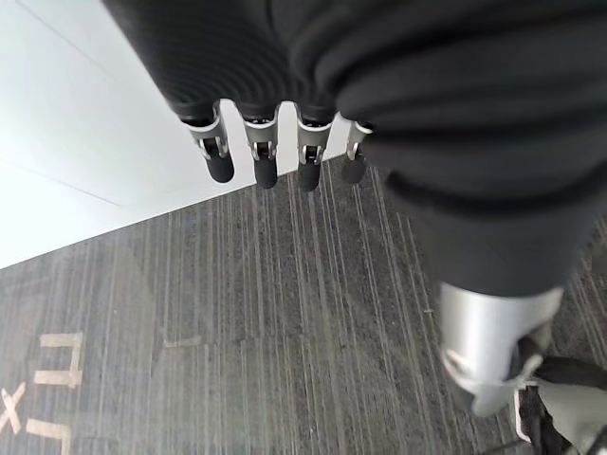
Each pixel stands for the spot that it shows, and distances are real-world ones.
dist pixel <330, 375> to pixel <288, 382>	9.4 centimeters
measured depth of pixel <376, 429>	54.2 centimeters
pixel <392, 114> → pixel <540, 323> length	7.0 centimeters
